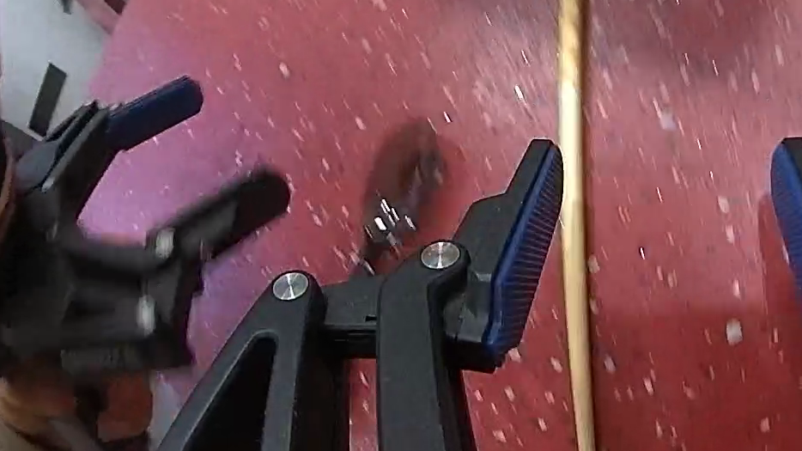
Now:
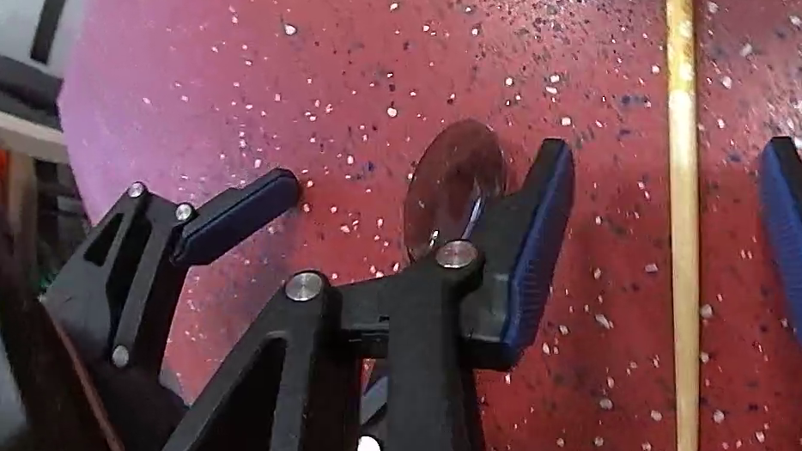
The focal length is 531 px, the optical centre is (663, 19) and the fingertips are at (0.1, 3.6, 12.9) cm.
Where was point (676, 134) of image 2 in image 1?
[564, 120]
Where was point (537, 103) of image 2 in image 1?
[470, 108]
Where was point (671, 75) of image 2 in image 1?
[562, 74]
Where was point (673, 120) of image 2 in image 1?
[563, 110]
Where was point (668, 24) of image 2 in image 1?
[561, 39]
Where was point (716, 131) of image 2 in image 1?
[600, 121]
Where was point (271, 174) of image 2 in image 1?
[263, 179]
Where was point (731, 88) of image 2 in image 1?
[612, 86]
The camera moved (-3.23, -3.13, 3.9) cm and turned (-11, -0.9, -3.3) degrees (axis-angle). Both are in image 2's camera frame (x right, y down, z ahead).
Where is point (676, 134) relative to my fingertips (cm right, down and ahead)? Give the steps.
In image 1: (564, 120)
Lens distortion: small
Without the rotation = (564, 120) rotated by (11, 0.9, 3.3) degrees = (572, 11)
Disparity in y = 11 − 134 = -123 px
Pixels from centre = 11 − 19 = -8 px
Depth = (focal length × move down − pixels from centre × move ahead) / disparity = (531 × (-3.13) − (-8) × 3.9) / (-123) = (-1662.03 − (-31.2)) / (-123) = -1630.83 / (-123) = 13.3 cm
Right of the camera = (x − centre x) × depth / focal length = (676 − 663) × 13.3 / 531 = 0.3 cm
Down from the camera = (y − centre y) × depth / focal length = (134 − 19) × 13.3 / 531 = 2.9 cm
From the fingertips = (right, down, depth) − fingertips = (0.3, 2.9, 13.3) − (0.1, 3.6, 12.9) = (0.2, -0.7, 0.4) cm
Would the fingertips close on that exact spot? maybe
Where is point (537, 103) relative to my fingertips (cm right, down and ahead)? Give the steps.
In image 1: (470, 108)
Lens distortion: small
Without the rotation = (470, 108) rotated by (11, 0.9, 3.3) degrees = (480, -6)
Disparity in y = -6 − 103 = -109 px
Pixels from centre = -6 − 19 = -25 px
Depth = (focal length × move down − pixels from centre × move ahead) / disparity = (531 × (-3.13) − (-25) × 3.9) / (-109) = (-1662.03 − (-97.5)) / (-109) = -1564.53 / (-109) = 14.4 cm
Right of the camera = (x − centre x) × depth / focal length = (537 − 663) × 14.4 / 531 = -3.4 cm
Down from the camera = (y − centre y) × depth / focal length = (103 − 19) × 14.4 / 531 = 2.3 cm
From the fingertips = (right, down, depth) − fingertips = (-3.4, 2.3, 14.4) − (0.1, 3.6, 12.9) = (-3.5, -1.3, 1.5) cm
Would the fingertips close on that exact spot? no
